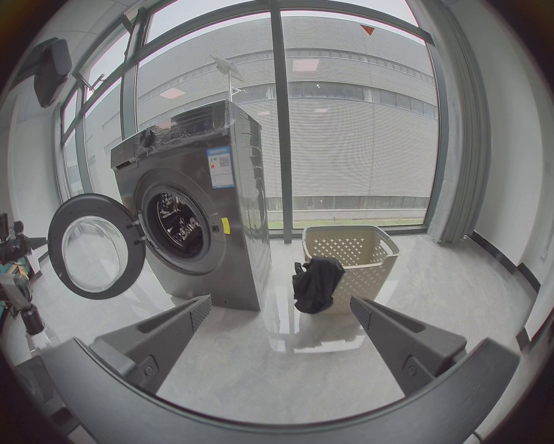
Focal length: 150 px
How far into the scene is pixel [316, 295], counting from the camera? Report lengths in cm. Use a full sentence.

Relative to the camera, pixel [316, 295] sits at a depth of 46 cm.

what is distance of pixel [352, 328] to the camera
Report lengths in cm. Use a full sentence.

Pixel [352, 328] is at a depth of 52 cm.

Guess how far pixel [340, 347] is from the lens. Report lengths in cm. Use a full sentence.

Relative to the camera, pixel [340, 347] sits at a depth of 46 cm.

